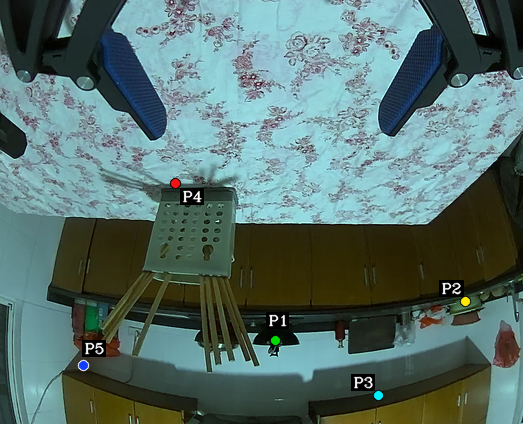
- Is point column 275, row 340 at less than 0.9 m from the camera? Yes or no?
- no
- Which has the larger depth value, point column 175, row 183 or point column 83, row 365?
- point column 83, row 365
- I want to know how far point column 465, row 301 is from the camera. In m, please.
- roughly 1.57 m
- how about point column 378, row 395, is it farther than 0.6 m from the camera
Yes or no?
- yes
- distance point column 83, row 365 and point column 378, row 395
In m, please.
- roughly 2.61 m
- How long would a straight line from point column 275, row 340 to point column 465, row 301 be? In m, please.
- roughly 1.65 m
